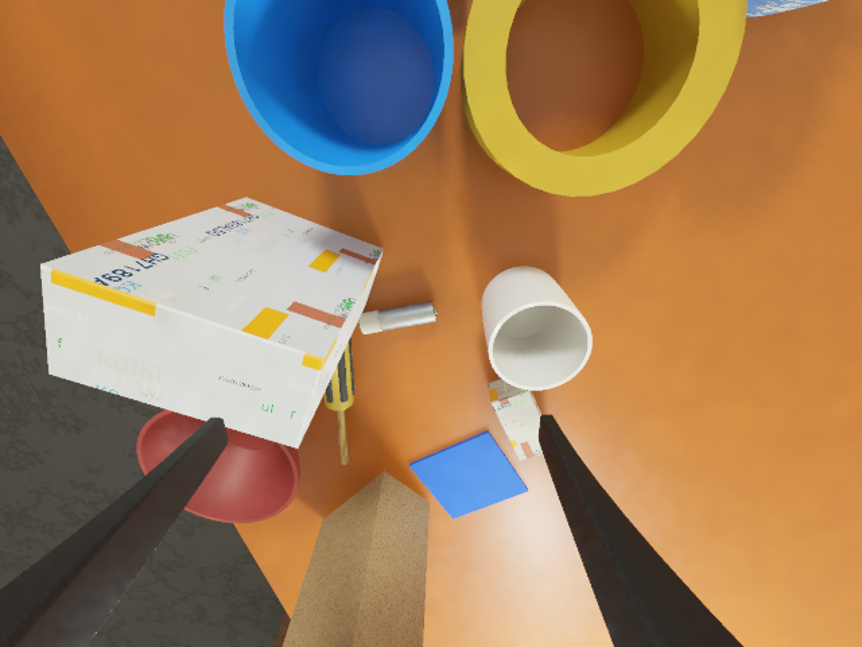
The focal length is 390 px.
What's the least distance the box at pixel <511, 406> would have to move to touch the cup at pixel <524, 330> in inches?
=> 1.0 inches
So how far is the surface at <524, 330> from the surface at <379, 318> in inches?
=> 3.9 inches
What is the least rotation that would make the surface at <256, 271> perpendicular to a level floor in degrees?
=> 0°
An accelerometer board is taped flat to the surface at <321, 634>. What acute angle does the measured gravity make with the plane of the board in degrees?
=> 0°
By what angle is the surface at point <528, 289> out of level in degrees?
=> 90°
